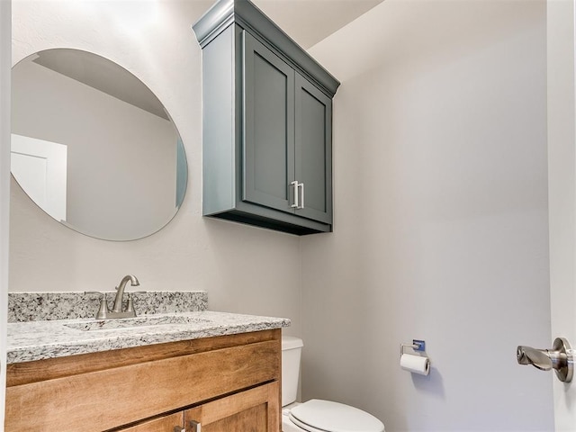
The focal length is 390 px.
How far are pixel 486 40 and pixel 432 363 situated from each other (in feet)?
4.98

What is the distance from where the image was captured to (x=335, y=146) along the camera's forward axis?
2373 millimetres

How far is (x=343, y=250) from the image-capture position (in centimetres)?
226

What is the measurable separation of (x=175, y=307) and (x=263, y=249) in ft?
2.14

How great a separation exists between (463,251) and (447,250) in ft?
0.24

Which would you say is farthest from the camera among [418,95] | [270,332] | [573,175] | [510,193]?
[418,95]

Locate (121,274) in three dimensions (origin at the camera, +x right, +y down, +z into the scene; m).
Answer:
(-0.67, 0.24, 1.57)

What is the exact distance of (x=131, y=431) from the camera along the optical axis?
946 mm

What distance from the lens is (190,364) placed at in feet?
3.58

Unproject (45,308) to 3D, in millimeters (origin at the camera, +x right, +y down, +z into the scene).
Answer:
(-827, 315, 1334)

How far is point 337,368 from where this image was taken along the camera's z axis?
223 centimetres

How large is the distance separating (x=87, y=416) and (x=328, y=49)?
232 cm

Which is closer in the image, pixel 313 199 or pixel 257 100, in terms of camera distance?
pixel 257 100

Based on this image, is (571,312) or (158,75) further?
(158,75)

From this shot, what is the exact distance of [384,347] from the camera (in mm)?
2027

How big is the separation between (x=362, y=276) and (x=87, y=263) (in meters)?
1.36

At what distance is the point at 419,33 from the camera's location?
6.73 ft

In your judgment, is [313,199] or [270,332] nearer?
[270,332]

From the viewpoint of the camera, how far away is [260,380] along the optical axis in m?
1.30

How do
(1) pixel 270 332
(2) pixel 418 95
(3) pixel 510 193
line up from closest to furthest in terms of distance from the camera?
(1) pixel 270 332, (3) pixel 510 193, (2) pixel 418 95

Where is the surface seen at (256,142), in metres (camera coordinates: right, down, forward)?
(-0.15, -0.34, 1.80)

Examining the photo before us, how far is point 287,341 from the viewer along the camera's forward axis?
6.48ft

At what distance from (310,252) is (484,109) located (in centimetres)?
123
